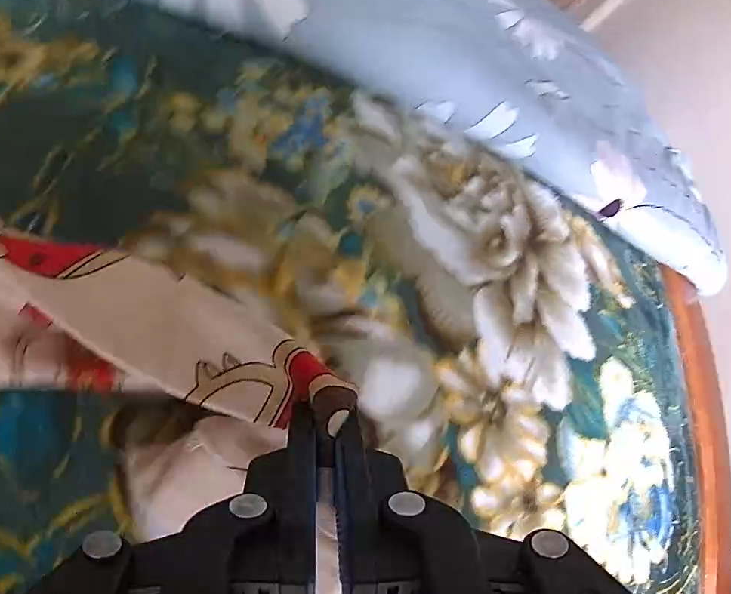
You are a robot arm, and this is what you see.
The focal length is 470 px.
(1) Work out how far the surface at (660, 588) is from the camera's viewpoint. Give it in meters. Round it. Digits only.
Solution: 0.29
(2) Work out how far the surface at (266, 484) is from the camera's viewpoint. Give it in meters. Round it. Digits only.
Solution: 0.09
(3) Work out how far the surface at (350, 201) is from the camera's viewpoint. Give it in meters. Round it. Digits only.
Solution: 0.30
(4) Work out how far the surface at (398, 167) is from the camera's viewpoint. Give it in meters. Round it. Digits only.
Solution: 0.35
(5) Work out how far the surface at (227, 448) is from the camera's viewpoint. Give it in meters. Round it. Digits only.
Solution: 0.18
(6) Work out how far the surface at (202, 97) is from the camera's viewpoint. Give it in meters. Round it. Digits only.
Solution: 0.28
